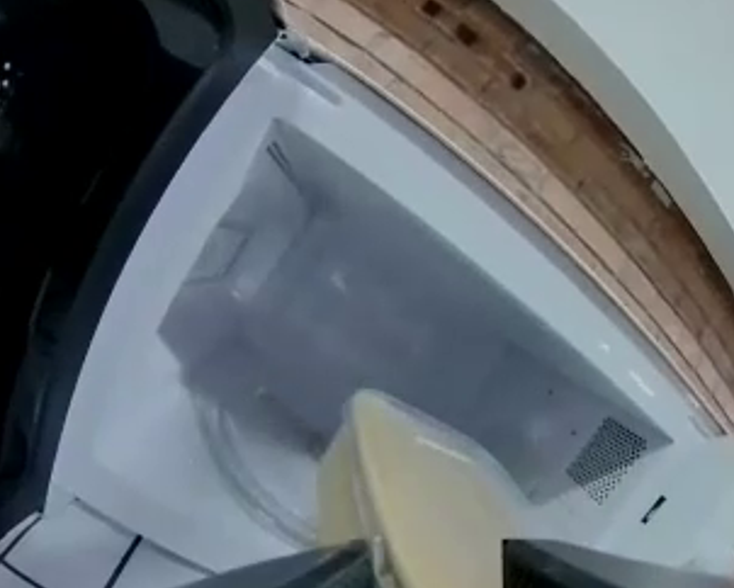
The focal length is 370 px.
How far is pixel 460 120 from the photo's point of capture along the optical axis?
23.04 inches

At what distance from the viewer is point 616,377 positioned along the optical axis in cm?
15.8

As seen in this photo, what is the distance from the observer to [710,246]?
0.574 m

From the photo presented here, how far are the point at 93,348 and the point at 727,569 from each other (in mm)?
384

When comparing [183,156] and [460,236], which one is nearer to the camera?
[183,156]

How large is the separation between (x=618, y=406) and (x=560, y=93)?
60.1 centimetres

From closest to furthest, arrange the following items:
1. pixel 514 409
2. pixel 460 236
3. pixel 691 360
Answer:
pixel 460 236 < pixel 514 409 < pixel 691 360

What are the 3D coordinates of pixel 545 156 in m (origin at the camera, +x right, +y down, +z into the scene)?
(0.305, -0.253, 0.597)

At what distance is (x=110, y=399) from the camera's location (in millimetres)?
149

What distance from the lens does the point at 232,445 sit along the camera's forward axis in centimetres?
21.7

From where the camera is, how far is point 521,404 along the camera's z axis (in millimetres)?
332

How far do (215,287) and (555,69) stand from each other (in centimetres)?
66.9

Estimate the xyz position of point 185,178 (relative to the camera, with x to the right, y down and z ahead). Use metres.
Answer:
(-0.067, -0.043, 0.133)

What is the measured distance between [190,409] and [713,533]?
36.4cm

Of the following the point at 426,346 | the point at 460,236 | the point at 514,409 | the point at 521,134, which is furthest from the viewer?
the point at 521,134

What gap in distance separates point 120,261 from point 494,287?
149mm

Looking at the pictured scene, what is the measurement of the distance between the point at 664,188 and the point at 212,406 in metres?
0.844

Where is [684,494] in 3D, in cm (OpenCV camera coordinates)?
(20.9, 12.7, 16.4)

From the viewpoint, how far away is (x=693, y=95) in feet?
1.515

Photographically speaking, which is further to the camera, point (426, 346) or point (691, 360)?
point (691, 360)

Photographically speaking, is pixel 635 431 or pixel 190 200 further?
pixel 635 431

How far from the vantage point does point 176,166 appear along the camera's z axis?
125mm

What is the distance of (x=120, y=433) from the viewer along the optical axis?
6.49 inches
